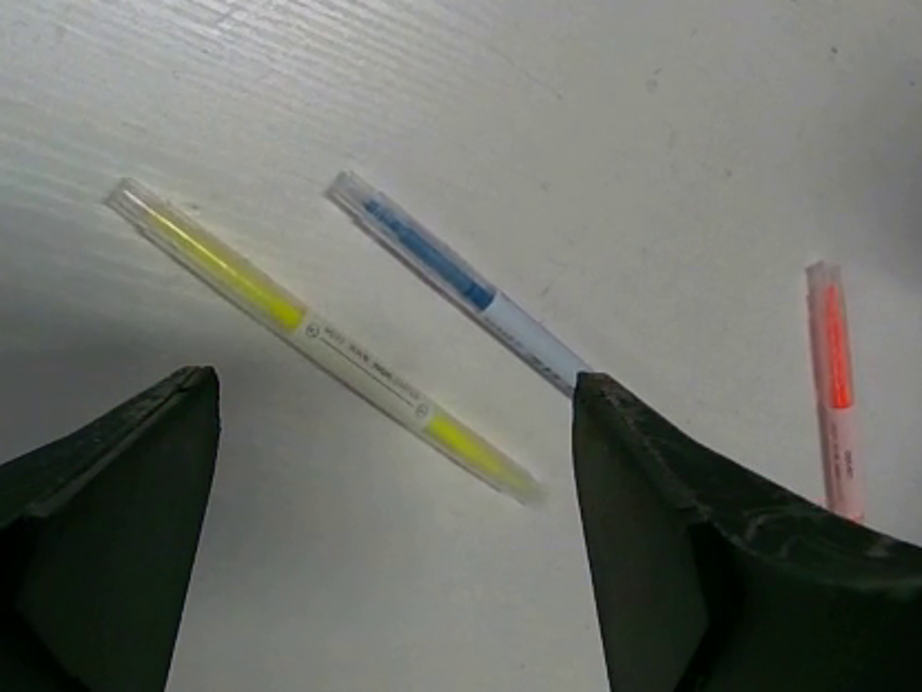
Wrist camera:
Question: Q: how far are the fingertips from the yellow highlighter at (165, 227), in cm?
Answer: 8.7 cm

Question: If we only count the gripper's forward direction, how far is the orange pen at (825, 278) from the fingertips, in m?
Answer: 0.111 m

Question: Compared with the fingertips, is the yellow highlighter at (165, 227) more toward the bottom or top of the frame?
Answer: top

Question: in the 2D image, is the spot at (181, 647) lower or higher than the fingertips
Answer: lower

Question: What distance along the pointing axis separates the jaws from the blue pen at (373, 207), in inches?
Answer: 3.1 in

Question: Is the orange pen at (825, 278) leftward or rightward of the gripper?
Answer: right

